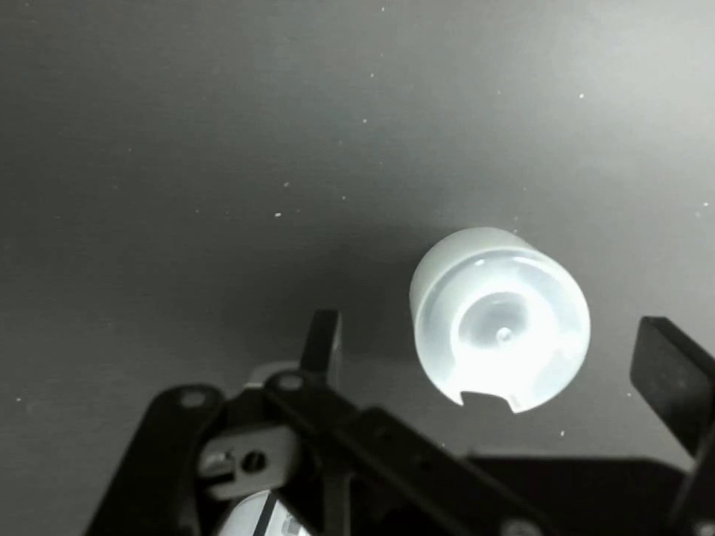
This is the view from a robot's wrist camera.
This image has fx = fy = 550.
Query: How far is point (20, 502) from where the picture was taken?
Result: I'd estimate 26.8 centimetres.
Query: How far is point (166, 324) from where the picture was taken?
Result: I'd estimate 24.4 centimetres.
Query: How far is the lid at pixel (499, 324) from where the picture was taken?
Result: I'd estimate 18.5 centimetres.
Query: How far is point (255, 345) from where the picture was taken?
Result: I'd estimate 24.4 centimetres.
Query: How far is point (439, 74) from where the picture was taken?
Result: I'd estimate 21.4 centimetres.
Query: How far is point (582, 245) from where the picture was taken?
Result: I'd estimate 22.5 centimetres.
